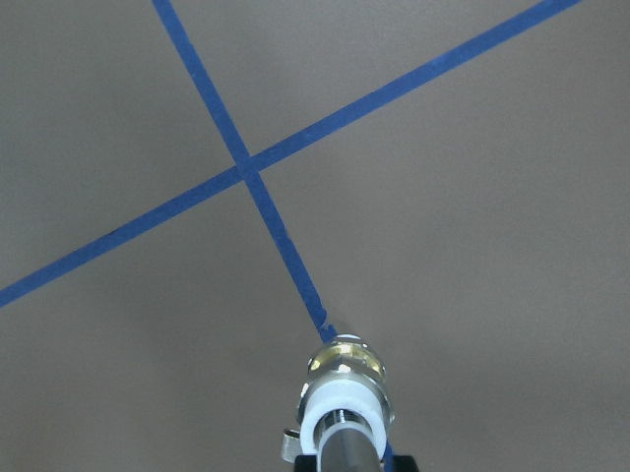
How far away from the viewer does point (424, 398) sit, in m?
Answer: It's 0.270 m away.
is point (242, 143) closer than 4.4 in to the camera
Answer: No.
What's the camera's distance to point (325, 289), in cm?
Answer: Around 27.5 cm.
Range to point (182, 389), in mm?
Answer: Around 287 mm.
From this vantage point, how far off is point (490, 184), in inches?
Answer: Point (490, 184) sits about 10.3 in away.
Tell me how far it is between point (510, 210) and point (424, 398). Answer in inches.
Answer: I'd say 4.8 in.
